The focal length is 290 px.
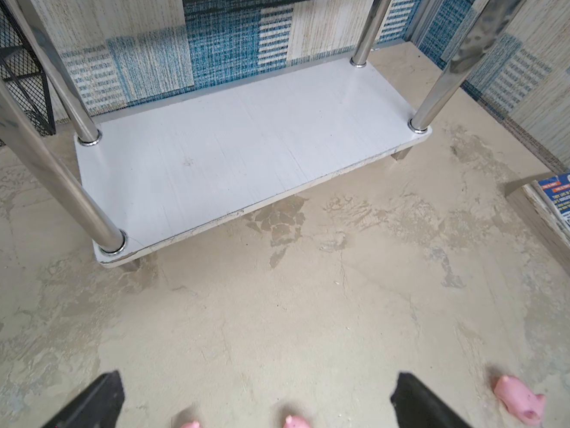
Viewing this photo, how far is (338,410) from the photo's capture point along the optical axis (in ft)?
1.11

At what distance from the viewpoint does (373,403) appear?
0.35 meters

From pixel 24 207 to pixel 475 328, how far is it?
0.63 meters

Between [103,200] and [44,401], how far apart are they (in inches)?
8.05

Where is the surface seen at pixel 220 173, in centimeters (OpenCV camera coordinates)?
(-8.7, -5.1, 37.5)

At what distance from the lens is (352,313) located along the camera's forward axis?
38.8 cm

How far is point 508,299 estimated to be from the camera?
1.419 feet

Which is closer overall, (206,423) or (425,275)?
(206,423)

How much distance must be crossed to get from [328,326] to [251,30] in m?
0.49

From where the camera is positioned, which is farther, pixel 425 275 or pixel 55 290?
pixel 425 275

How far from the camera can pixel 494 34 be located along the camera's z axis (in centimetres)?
34.2

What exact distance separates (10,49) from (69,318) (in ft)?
1.14

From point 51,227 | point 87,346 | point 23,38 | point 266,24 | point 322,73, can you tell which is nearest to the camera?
point 23,38

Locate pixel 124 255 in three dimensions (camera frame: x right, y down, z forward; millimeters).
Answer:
(-178, 42, 307)

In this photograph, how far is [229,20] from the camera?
490 millimetres

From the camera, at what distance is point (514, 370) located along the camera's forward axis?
39.1 centimetres

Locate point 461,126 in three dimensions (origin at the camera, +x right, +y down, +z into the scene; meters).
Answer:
(0.338, -0.161, 0.587)

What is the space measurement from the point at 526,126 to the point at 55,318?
0.86 m

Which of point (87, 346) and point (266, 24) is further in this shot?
point (266, 24)

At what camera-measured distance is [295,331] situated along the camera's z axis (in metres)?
0.37

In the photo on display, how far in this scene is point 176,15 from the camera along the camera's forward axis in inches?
17.24

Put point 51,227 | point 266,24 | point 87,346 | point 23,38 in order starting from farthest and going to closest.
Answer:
point 266,24, point 51,227, point 87,346, point 23,38

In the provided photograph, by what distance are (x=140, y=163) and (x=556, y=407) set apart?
568 millimetres
